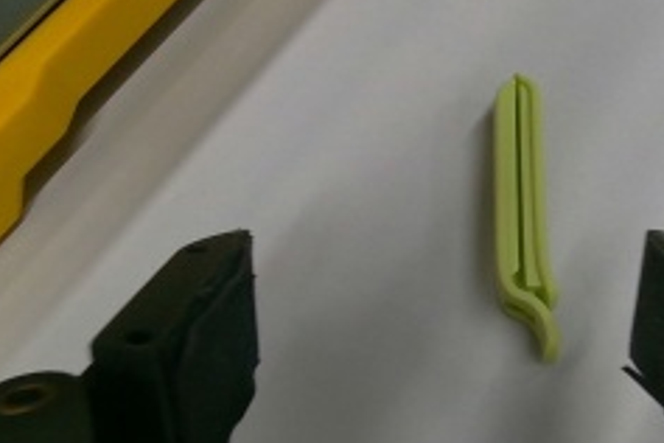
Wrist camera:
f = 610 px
What's the real length of the small light-green clip, longest dimension?
Answer:
roughly 58 mm
Width of the small light-green clip please.
Answer:
roughly 11 mm
Depth of the small light-green clip from the viewer?
Answer:
roughly 130 mm
